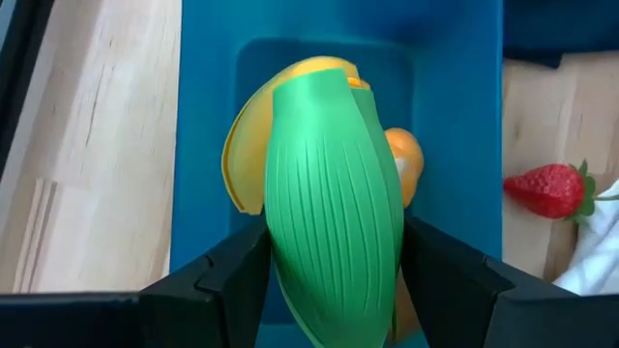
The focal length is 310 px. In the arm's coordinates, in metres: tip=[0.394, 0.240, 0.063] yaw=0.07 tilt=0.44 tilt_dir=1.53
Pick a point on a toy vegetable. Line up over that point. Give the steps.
Toy vegetable: at (334, 208)
Where the gripper would land: (340, 231)
Offset right in the image ≈ -0.005 m
Offset up in the image ≈ 0.008 m
Image right, in the arm's axes = (cos(yaw), sin(yaw)) = (cos(0.07), sin(0.07)) = (0.998, 0.070)
Image up, in the arm's axes = (-sin(yaw), cos(yaw)) = (-0.070, 0.998)
Move = offset right * image right + offset up * image up = -0.005 * (0.998, 0.070) + 0.008 * (-0.070, 0.998) = (-0.006, 0.008) m
New position = tip + move = (0.394, 0.240) + (-0.006, 0.008) = (0.388, 0.248) m
Length of the move = sqrt((-0.006)^2 + 0.008^2) = 0.010 m
Lined up before the move (within 0.02 m)? 0.010 < 0.02, so yes
